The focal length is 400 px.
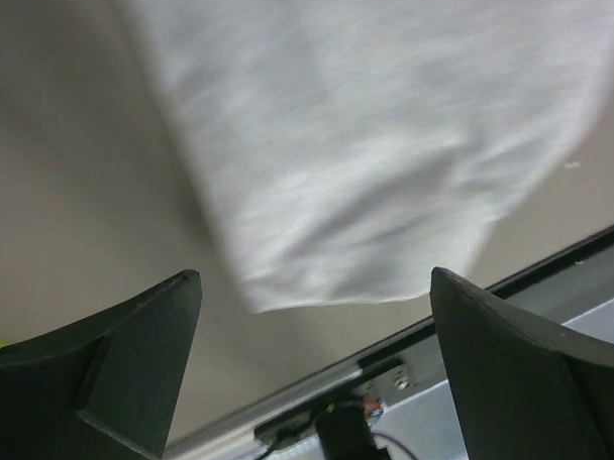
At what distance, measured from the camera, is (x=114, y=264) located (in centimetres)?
27.1

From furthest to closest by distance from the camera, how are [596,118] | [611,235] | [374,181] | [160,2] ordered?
[611,235] > [596,118] > [374,181] > [160,2]

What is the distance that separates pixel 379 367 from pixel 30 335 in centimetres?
34.5

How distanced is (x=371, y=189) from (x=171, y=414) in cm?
20.2

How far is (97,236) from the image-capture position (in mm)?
254

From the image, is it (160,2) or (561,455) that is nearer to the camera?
(561,455)

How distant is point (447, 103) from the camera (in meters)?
0.255

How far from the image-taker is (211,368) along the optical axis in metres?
0.375

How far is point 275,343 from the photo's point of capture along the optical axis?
378mm

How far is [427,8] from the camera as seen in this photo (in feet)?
0.727

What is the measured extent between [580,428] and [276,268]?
0.827 ft

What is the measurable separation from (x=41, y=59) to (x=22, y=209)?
0.297 feet

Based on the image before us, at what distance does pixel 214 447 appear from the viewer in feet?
1.543

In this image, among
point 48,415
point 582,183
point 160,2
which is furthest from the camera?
point 582,183

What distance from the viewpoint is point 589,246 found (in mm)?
434

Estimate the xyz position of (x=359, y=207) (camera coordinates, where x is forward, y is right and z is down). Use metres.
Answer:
(0.288, 0.038, -0.017)

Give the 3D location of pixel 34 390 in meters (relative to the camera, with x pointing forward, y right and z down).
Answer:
(0.063, -0.043, 0.026)

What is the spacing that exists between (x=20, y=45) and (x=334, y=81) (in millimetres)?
158

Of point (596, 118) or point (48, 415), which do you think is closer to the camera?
point (48, 415)

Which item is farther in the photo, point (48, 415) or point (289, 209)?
point (289, 209)

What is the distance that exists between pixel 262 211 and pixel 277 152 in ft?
0.148

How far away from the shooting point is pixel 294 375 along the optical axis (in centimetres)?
42.5

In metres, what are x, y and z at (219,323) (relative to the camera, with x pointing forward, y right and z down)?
(0.338, -0.075, 0.080)
